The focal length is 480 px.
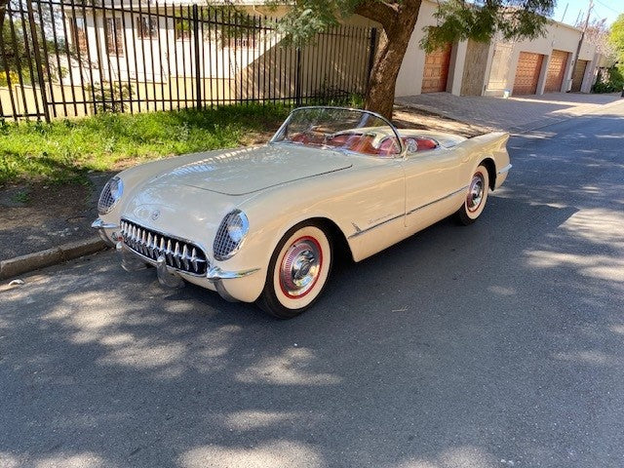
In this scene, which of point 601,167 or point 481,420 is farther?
point 601,167

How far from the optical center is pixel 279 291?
3240 mm

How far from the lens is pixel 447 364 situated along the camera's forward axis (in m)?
2.91

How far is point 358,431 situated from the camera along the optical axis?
2.37 metres

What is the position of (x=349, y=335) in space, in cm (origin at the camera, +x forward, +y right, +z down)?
(319, 25, 68)

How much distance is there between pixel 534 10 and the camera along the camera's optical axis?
10930 millimetres

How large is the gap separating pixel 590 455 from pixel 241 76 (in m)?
12.8

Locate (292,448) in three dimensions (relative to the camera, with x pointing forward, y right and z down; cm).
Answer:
(226, -9, 101)

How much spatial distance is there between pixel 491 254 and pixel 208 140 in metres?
5.49

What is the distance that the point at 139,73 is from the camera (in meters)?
15.8

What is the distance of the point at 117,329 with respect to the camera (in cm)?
323

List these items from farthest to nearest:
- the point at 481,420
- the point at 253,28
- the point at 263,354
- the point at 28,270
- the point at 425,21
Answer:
the point at 425,21
the point at 253,28
the point at 28,270
the point at 263,354
the point at 481,420

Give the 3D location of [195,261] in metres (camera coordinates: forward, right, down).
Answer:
(2.98, -0.73, 0.17)

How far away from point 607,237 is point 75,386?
17.1ft

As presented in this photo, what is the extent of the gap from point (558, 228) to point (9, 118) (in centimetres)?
882

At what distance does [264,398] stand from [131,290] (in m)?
1.70

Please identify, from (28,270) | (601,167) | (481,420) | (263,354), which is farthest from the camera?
(601,167)

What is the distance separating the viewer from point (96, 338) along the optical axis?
3.12 meters

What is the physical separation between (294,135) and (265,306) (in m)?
1.92

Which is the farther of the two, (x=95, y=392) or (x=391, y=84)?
(x=391, y=84)

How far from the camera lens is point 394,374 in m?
2.81

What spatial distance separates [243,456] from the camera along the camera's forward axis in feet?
7.26
